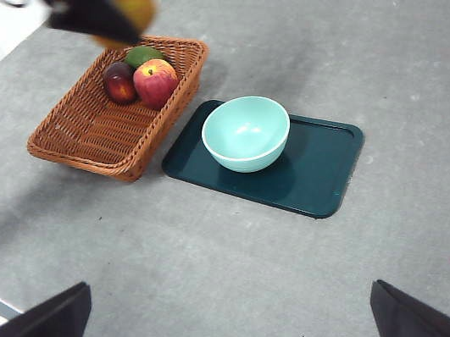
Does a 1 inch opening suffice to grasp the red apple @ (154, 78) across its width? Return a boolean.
False

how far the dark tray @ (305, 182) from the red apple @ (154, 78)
11.1 inches.

